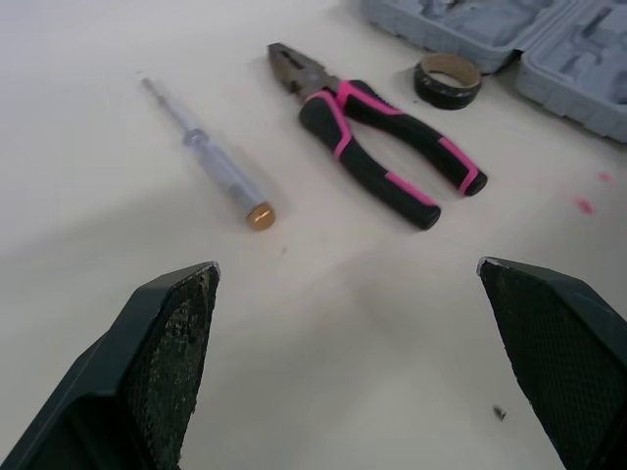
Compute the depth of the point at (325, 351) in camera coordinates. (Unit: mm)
139 mm
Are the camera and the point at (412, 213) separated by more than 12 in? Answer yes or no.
No
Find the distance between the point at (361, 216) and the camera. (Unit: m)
0.174 m
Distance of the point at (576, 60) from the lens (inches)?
9.2 in
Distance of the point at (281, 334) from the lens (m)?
0.142 m
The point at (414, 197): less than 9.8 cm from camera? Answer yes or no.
No
